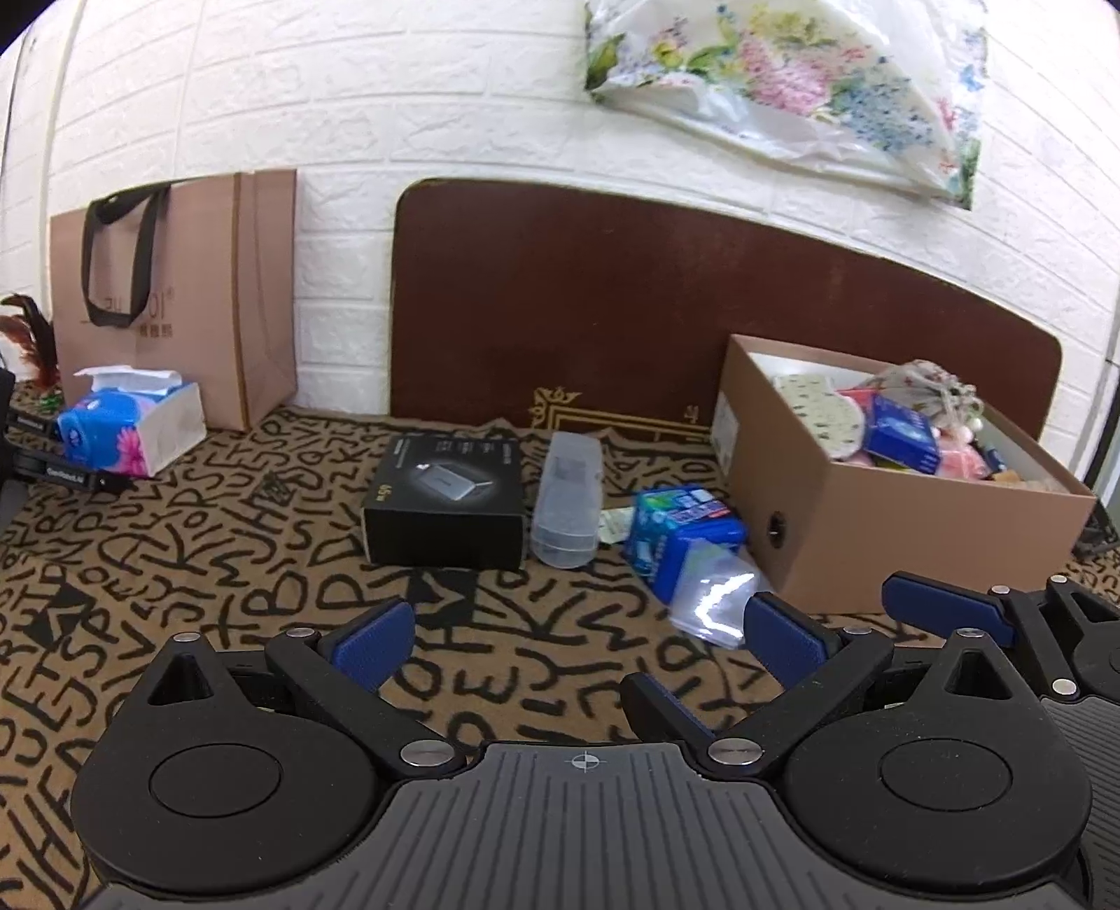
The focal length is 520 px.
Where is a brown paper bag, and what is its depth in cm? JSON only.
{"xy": [181, 294], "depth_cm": 36.6}
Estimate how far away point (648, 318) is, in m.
0.497
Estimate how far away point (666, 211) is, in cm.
45.0
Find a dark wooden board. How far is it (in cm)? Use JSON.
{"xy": [699, 307], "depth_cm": 49.1}
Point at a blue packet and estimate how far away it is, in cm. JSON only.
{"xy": [682, 536], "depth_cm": 29.9}
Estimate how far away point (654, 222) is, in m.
0.456
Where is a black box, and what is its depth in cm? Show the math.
Position in the image: (447, 505)
Edges: (365, 497), (524, 503)
Size in the image = √((524 - 365)² + (503 - 497)²) = 159 px
Physical size ≈ 9.9 cm
Depth = focal length · physical size / size in the image = 520 · 9.9 / 159 = 32.4 cm
